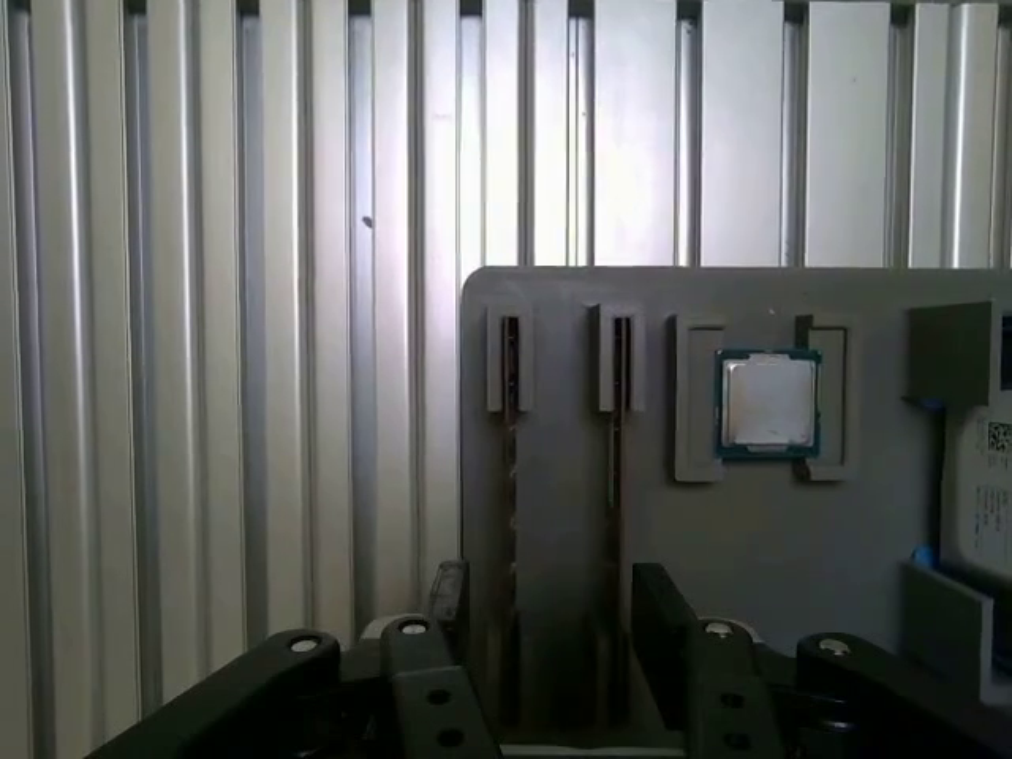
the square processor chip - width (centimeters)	3.4
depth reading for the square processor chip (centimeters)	21.1
